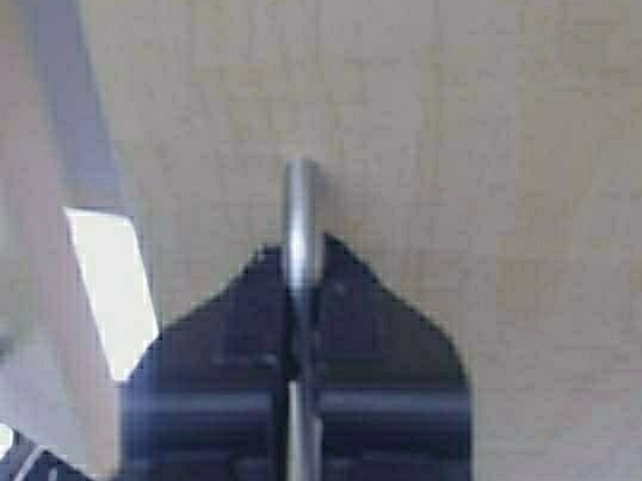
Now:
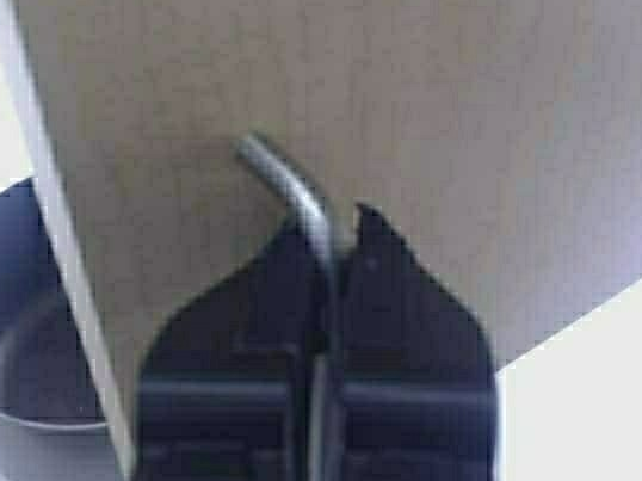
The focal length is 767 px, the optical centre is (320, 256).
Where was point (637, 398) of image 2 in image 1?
out of view
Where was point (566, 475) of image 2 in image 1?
out of view
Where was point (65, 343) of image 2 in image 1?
out of view
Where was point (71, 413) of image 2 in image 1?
out of view
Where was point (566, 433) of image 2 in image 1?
out of view
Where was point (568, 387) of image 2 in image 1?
out of view
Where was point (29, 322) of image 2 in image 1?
out of view
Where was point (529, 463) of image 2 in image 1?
out of view
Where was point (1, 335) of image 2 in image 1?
out of view
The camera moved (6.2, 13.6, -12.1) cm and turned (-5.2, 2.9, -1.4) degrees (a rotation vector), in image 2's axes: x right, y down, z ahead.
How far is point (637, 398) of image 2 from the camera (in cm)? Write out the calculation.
Match in image 1: out of view, so can't triangulate
Depth by eye: about 59.8 cm
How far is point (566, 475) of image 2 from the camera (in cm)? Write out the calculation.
Match in image 1: out of view, so can't triangulate
Depth by eye: about 55.0 cm
